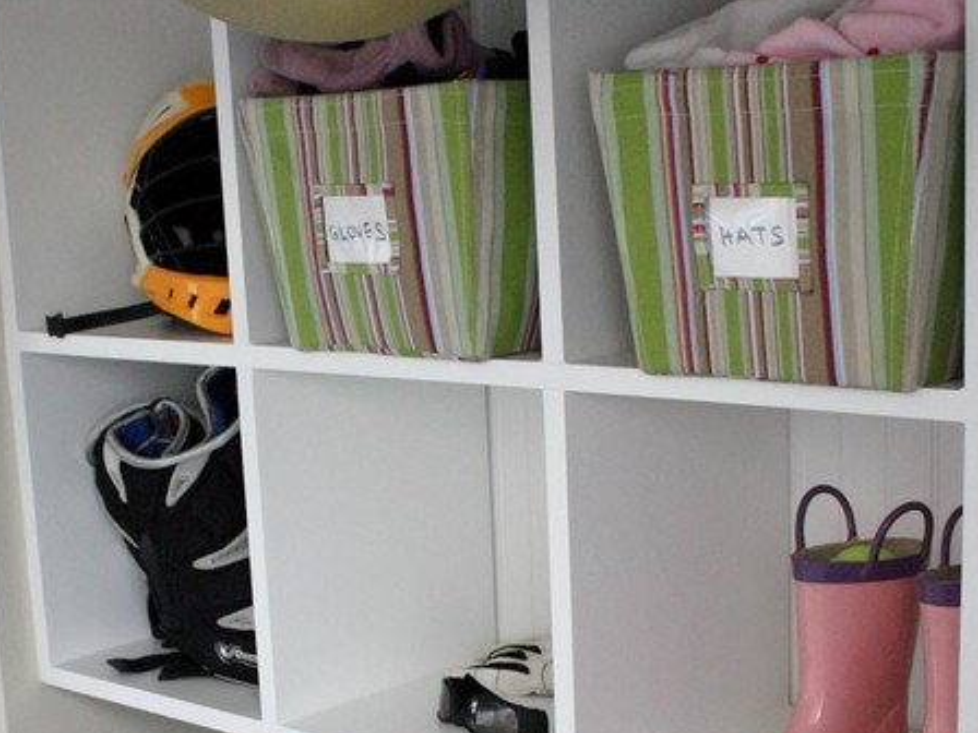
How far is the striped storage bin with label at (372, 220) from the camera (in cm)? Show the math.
Endpoints: (258, 214), (535, 214)
True size ≈ 21.9 cm
Apparent size = 535 − 258 = 277 px
Focal length ≈ 2100 px
Distance from the camera = focal length × true size ÷ apparent size = 2100 × 21.9 ÷ 277 = 166.0 cm
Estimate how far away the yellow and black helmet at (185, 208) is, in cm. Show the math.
Endpoints: (191, 82), (207, 333)
True size ≈ 23.7 cm
Apparent size = √((207 − 191)² + (333 − 82)²) = 252 px
Distance from the camera = focal length × true size ÷ apparent size = 2100 × 23.7 ÷ 252 = 197.5 cm
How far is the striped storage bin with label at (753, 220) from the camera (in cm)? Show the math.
Endpoints: (609, 216), (964, 216)
True size ≈ 23.7 cm
Apparent size = 964 − 609 = 355 px
Distance from the camera = focal length × true size ÷ apparent size = 2100 × 23.7 ÷ 355 = 140.2 cm
